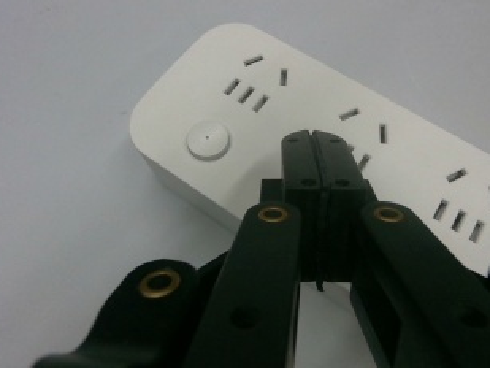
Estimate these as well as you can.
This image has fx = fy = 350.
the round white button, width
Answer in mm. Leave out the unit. 14
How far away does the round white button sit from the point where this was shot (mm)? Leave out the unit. 116
